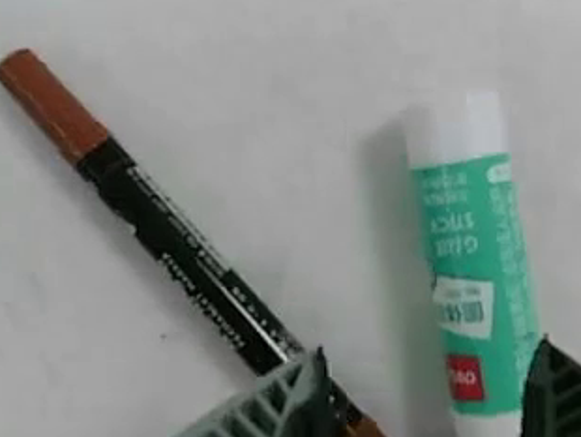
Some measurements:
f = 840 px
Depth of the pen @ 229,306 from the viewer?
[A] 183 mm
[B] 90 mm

A

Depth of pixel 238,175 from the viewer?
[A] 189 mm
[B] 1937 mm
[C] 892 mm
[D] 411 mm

A

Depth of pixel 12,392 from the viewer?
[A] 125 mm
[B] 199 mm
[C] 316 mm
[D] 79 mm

B

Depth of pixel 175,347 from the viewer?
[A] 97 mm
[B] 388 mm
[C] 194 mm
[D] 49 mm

C

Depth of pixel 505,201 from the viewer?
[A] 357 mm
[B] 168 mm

B

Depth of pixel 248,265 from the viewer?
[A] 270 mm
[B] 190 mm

B

